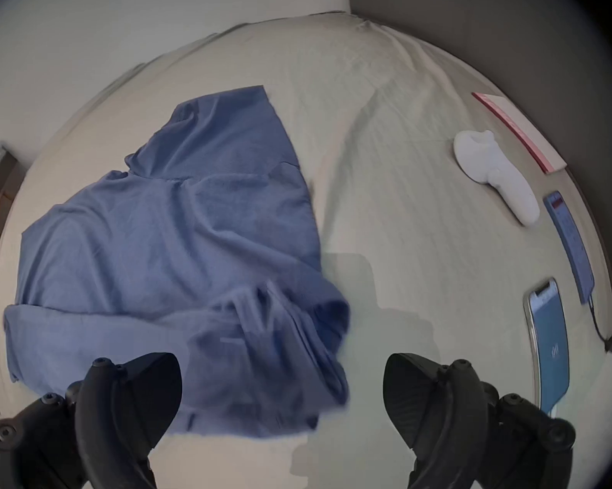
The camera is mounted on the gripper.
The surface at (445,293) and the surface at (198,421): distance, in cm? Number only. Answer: 22.1
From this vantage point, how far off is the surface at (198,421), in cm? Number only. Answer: 11.8
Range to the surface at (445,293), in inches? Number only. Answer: 6.0
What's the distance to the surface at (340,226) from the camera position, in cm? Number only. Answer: 18.1
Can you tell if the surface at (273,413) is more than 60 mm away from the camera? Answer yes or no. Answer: Yes
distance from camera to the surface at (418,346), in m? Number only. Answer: 0.139
